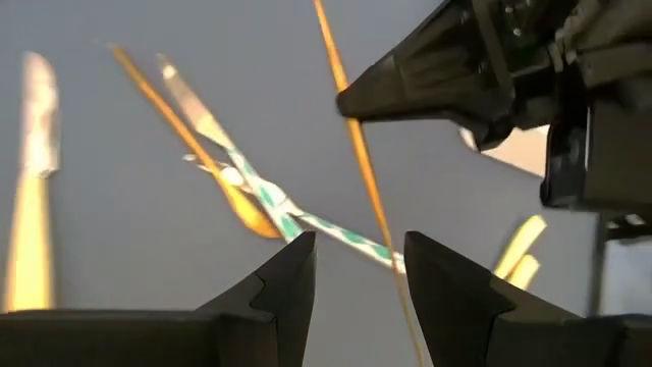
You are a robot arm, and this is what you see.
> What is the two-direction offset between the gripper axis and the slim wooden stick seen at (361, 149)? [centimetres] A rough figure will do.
right by 2 cm; down by 3 cm
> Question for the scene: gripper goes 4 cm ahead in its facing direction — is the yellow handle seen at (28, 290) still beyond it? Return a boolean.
true
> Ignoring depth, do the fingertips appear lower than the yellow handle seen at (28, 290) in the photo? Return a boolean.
false
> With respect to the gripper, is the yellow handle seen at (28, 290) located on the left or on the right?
left
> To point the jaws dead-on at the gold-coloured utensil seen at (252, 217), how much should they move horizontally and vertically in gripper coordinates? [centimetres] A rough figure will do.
left by 8 cm; down by 7 cm
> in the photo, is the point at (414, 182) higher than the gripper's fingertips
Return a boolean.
true
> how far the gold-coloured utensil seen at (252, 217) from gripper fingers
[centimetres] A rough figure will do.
19 cm
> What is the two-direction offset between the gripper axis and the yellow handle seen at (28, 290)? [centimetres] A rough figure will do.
left by 20 cm; down by 8 cm
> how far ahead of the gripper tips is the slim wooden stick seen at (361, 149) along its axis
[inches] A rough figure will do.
10 in
